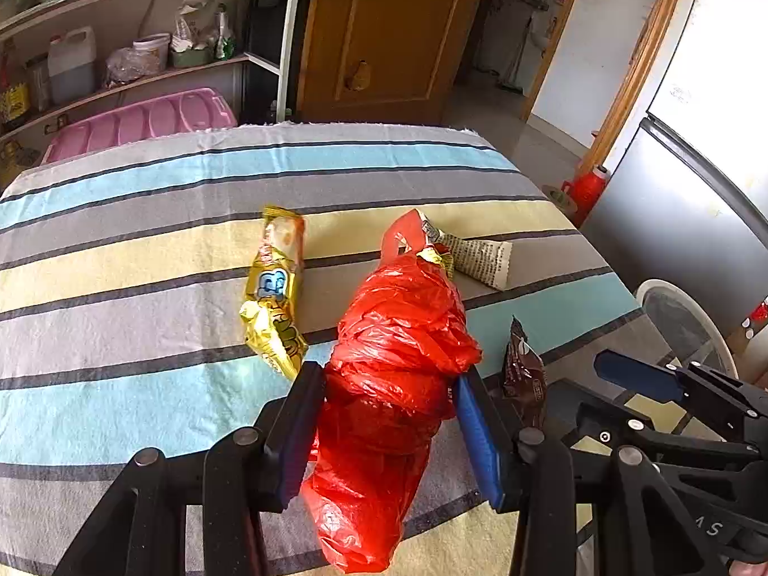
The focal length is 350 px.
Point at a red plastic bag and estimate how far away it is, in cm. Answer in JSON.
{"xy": [404, 344], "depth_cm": 10.2}
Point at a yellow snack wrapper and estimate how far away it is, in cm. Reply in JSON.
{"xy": [276, 270], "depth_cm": 17.2}
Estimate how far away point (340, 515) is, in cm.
8.7
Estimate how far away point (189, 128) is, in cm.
64.7
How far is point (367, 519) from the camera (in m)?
0.086
